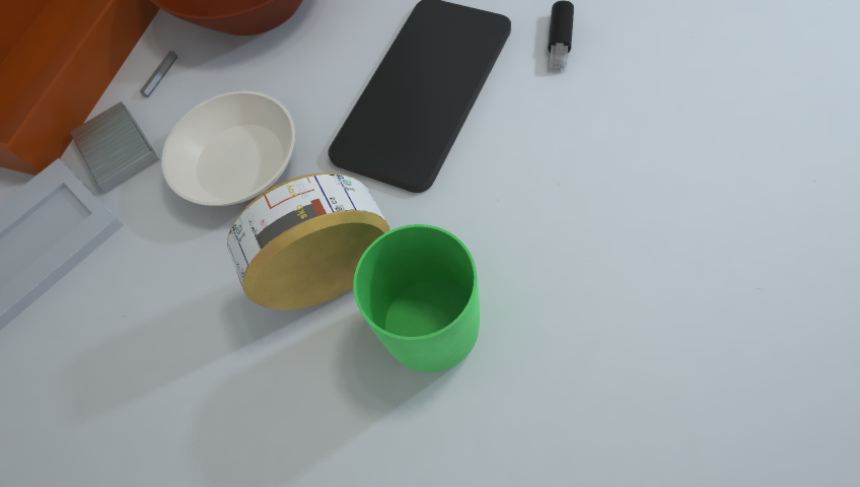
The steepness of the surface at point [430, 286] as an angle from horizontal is 2°.
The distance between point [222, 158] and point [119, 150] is 7.6 cm.
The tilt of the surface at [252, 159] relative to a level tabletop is 0°.
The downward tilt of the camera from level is 63°.
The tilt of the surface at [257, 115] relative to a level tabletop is 51°.
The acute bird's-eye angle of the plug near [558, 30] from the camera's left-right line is 81°.
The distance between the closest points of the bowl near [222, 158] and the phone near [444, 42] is 2.3 cm.
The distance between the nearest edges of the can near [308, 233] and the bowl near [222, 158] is 4.5 cm.
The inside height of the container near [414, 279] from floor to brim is 6.7 cm.
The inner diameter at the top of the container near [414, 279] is 5.7 cm.
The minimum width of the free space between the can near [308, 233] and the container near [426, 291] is 1.3 cm.
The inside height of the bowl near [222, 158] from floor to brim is 1.8 cm.
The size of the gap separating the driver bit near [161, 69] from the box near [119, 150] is 1.5 cm.
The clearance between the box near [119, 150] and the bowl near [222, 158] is 2.2 cm.
